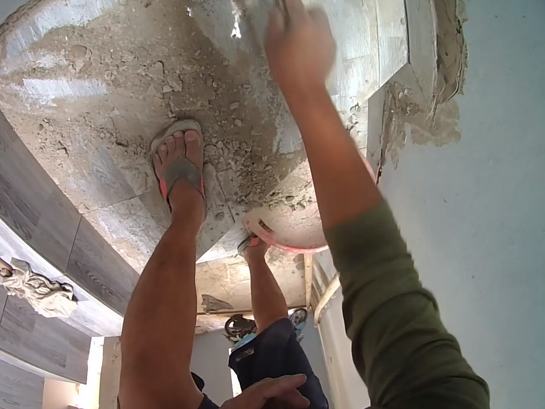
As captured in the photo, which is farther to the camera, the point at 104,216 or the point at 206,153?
the point at 104,216

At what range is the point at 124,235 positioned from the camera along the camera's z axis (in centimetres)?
65.4

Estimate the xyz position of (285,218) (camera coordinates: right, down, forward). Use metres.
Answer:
(0.049, 0.050, 0.990)

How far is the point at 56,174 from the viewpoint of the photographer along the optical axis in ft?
1.52

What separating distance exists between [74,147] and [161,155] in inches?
8.26

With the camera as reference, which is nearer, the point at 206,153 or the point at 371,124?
the point at 206,153

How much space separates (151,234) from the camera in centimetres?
67.2

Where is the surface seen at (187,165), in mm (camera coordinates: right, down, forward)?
(-163, -77, 487)

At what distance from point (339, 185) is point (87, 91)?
0.46 metres

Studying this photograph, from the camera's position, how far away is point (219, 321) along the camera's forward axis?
491.7cm

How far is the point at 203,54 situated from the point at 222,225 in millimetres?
452

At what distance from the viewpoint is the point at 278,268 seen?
12.887 feet

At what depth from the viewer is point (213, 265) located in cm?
358.0

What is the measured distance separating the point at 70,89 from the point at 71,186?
0.26 meters

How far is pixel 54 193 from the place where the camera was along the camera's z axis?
1.530 ft

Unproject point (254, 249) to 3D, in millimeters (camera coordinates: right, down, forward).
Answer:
(-67, 176, 1014)

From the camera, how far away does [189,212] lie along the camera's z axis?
497 mm

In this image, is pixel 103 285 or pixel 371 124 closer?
pixel 103 285

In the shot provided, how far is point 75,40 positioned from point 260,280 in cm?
88.6

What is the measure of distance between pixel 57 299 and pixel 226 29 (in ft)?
2.22

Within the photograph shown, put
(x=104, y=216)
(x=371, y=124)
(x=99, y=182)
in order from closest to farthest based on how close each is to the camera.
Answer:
1. (x=99, y=182)
2. (x=104, y=216)
3. (x=371, y=124)

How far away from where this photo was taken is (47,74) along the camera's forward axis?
310mm

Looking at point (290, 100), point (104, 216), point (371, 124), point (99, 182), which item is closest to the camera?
point (290, 100)
